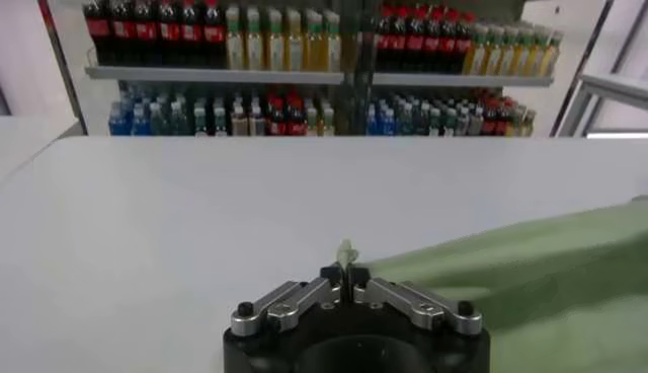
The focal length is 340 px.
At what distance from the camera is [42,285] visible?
255mm

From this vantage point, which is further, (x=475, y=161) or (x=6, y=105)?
(x=6, y=105)

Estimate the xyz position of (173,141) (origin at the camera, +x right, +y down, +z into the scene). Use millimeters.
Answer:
(-219, -73, 484)

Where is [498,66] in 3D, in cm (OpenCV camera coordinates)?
(74.5, -53.5, 141.5)

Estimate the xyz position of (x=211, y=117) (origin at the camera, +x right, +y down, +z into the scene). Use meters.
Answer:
(-0.444, -0.294, 1.309)

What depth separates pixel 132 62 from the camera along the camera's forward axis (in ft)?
3.715

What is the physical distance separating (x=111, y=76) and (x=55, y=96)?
0.926 m

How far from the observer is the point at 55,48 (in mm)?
986

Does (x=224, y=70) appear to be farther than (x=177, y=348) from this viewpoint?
Yes

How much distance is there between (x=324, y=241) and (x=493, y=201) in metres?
0.231

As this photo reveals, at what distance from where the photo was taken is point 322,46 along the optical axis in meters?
1.238

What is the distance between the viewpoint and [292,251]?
0.308 m

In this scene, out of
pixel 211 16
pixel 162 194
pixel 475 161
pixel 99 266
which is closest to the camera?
pixel 99 266

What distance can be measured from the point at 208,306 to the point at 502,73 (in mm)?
1577

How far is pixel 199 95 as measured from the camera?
138.4cm

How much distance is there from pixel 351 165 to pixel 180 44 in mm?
983

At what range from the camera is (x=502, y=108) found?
1.512m

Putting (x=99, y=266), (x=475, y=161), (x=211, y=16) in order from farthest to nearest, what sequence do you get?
1. (x=211, y=16)
2. (x=475, y=161)
3. (x=99, y=266)

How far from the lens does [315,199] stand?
1.266 ft

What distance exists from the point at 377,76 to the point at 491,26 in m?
0.535

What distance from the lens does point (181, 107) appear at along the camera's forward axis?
4.091 ft

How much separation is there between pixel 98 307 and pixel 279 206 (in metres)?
0.185

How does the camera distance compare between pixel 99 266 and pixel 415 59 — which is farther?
pixel 415 59
